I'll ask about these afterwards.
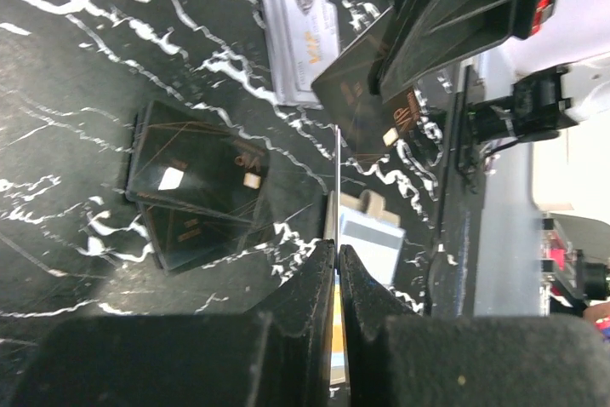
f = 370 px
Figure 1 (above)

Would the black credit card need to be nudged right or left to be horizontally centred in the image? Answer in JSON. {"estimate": "right"}
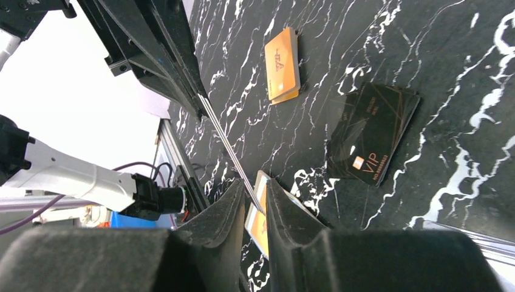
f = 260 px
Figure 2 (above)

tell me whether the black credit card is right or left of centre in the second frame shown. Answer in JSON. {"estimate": "right"}
